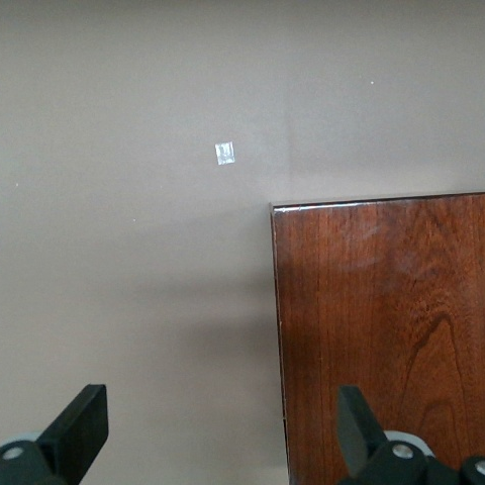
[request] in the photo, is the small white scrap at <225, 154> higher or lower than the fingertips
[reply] Higher.
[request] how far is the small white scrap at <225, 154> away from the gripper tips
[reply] About 17.5 inches.
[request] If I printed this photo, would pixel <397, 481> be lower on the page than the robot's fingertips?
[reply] Yes.
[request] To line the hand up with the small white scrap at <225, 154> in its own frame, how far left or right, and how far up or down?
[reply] Left by 0.9 inches; up by 6.3 inches.
